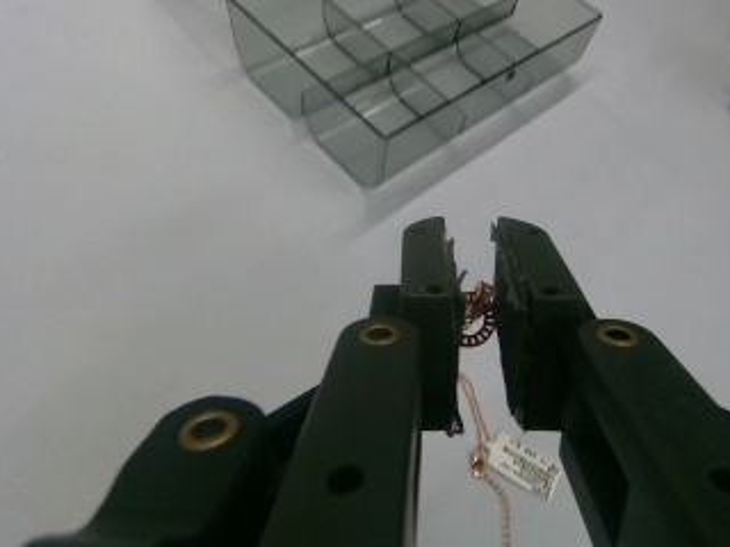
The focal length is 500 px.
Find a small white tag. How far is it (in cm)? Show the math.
Position in the image: (530, 470)
Edge pixels: (489, 446), (555, 485)
Span in the image = √((555 − 489)² + (485 − 446)²) = 77 px
Actual span ≈ 3.1 cm
Depth = focal length × actual span ÷ span in the image = 500 × 3.1 ÷ 77 = 20.1 cm
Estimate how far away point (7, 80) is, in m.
0.252
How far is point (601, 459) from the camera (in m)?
0.074
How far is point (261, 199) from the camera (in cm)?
24.5
